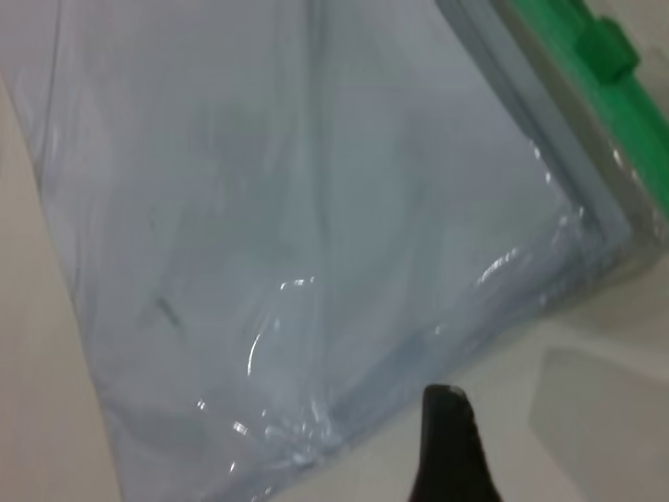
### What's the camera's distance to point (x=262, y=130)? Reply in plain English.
It's 21.5 cm away.

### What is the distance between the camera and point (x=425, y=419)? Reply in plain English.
Point (x=425, y=419) sits about 11.0 cm away.

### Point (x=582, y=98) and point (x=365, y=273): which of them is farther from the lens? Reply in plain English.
It's point (x=365, y=273).

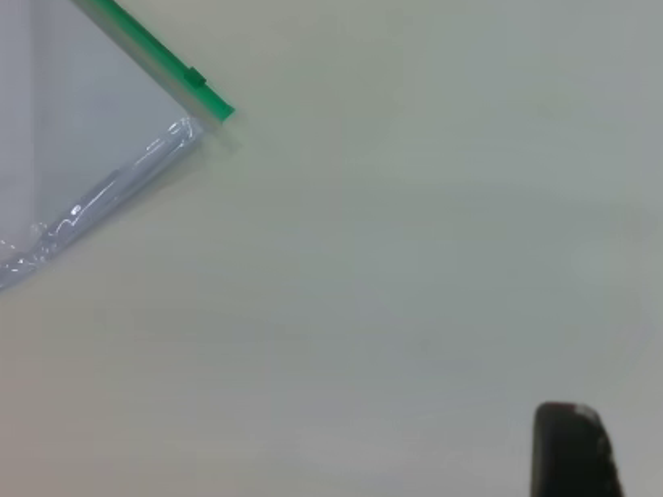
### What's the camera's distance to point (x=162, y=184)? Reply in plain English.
It's 54.3 cm away.

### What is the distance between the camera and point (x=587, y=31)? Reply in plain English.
Point (x=587, y=31) sits about 58.6 cm away.

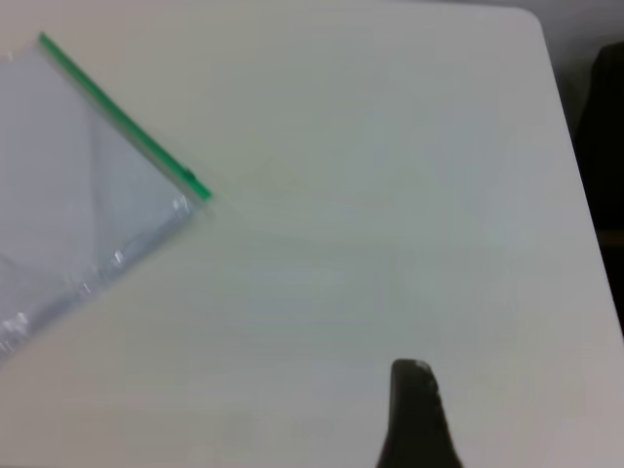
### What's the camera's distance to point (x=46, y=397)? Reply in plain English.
It's 47.4 cm away.

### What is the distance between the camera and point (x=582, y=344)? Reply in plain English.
Point (x=582, y=344) sits about 49.8 cm away.

